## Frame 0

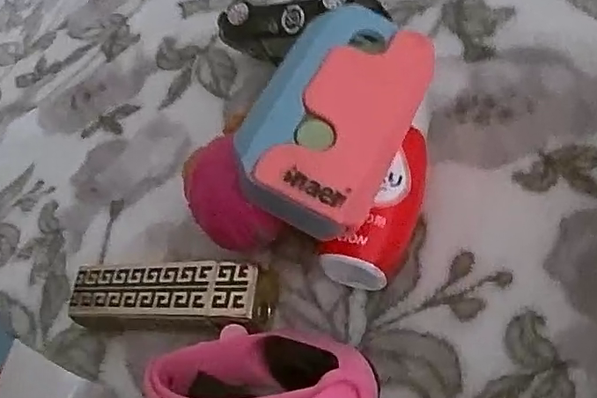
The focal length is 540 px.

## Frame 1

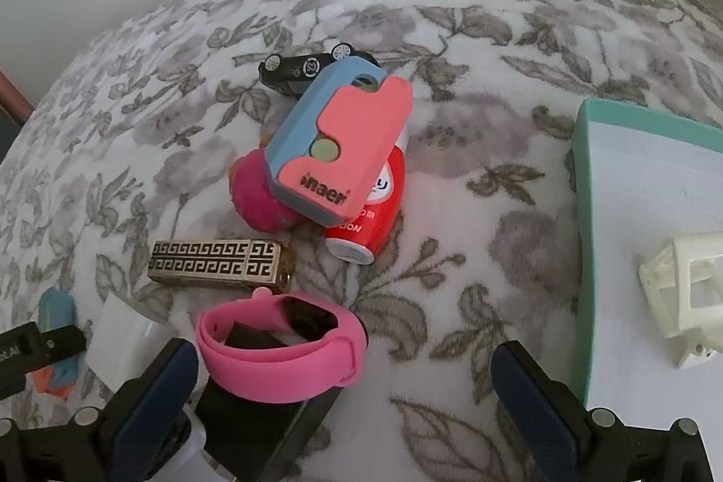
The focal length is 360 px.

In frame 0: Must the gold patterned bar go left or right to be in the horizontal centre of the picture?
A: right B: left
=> A: right
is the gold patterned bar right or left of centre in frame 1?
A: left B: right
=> A: left
